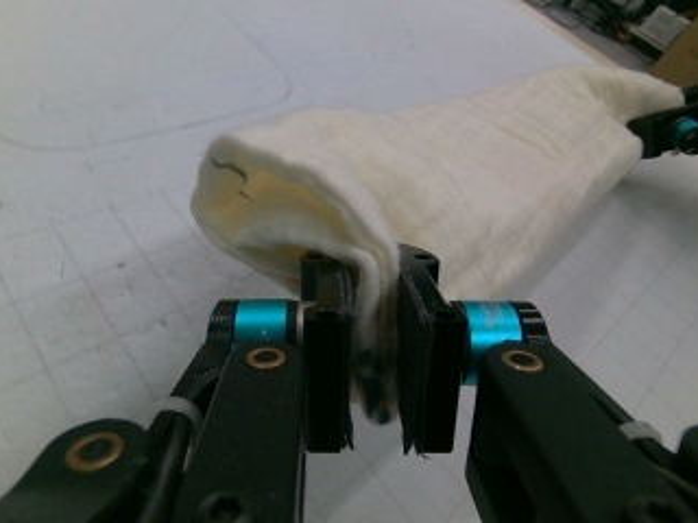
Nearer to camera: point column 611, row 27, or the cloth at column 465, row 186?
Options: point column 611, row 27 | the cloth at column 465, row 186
the cloth at column 465, row 186
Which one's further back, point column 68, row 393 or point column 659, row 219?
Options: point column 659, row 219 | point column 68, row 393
point column 659, row 219
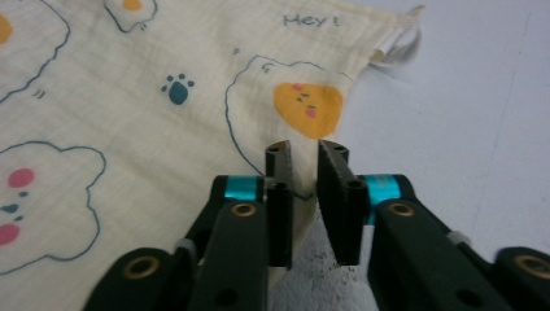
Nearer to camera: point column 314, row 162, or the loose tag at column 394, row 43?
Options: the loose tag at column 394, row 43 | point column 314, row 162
point column 314, row 162
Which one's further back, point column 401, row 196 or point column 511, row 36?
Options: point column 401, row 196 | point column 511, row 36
point column 511, row 36
